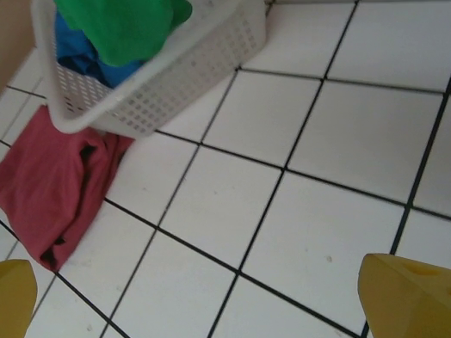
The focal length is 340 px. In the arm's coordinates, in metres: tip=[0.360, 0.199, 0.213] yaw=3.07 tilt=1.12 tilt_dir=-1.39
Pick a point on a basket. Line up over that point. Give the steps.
Basket: pixel (171, 85)
Spot straight below the gripper: (323, 335)
Gap right in the image ≈ -0.087 m
Gap up in the image ≈ 0.221 m
Image right, in the arm's axes = (cos(yaw), sin(yaw)) = (cos(3.07), sin(3.07)) = (-0.997, 0.072)
Image up, in the arm's axes = (-sin(yaw), cos(yaw)) = (-0.072, -0.997)
Move = gap right * image right + gap up * image up = -0.087 * (-0.997, 0.072) + 0.221 * (-0.072, -0.997) = (0.071, -0.227) m
New position = tip + move = (0.360, 0.199) + (0.071, -0.227) = (0.431, -0.028) m
Length of the move = sqrt(0.071^2 + (-0.227)^2) = 0.238 m
Lined up before the move (within 0.02 m)? 0.238 >= 0.02, so no
